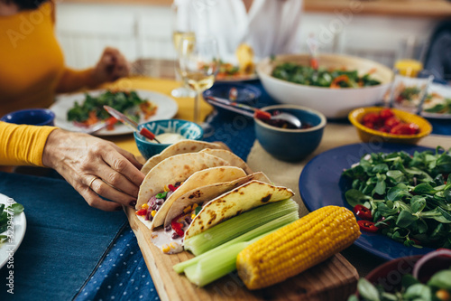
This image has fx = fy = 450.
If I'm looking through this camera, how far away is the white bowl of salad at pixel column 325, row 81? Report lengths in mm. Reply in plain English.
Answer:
Looks like 1002 mm.
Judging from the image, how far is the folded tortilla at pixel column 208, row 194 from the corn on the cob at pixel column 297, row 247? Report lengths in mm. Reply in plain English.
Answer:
Approximately 136 mm.
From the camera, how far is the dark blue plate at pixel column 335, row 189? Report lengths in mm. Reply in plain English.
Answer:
The camera is 684 mm from the dark blue plate at pixel column 335, row 189.
